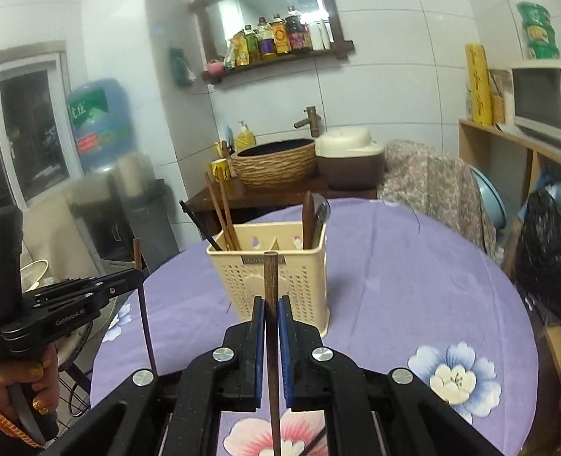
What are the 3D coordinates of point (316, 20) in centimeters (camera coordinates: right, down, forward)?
(17.8, -95.8, 90.2)

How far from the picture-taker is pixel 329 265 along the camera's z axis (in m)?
0.489

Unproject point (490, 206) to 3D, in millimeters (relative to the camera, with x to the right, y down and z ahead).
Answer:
(840, -94, 782)

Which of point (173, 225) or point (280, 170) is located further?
point (173, 225)

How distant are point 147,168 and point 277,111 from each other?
688mm

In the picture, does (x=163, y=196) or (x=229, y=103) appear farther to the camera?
(x=229, y=103)

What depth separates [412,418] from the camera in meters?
0.044

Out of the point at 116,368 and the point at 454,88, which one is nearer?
the point at 116,368

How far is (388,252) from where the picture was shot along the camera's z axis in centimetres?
48.3

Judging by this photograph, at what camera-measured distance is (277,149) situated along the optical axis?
1.206m

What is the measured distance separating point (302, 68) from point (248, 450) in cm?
135.2

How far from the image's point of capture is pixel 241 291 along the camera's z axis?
0.333 metres

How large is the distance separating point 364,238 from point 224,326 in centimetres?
34.2

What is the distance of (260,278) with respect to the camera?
0.307 m

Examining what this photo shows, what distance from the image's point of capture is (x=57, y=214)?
858mm

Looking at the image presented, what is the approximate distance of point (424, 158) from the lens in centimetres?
72.6

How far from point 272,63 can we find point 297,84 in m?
0.162

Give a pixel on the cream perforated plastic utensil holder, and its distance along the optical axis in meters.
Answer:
[298,285], 0.302 meters
